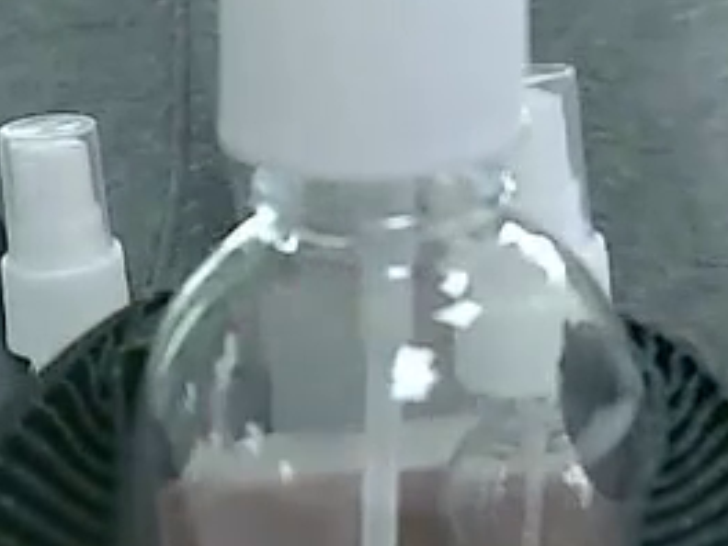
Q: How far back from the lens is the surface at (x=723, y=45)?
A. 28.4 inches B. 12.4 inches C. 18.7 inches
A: B
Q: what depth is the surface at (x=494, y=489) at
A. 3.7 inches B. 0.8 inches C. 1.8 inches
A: A
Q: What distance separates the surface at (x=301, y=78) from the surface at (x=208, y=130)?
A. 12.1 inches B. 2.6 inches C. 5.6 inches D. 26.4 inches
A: A
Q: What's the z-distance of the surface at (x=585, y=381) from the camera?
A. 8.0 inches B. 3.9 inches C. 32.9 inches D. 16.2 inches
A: B
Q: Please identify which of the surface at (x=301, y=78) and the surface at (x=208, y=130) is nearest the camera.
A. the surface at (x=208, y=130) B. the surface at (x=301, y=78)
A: B
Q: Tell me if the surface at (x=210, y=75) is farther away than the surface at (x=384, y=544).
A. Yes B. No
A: A
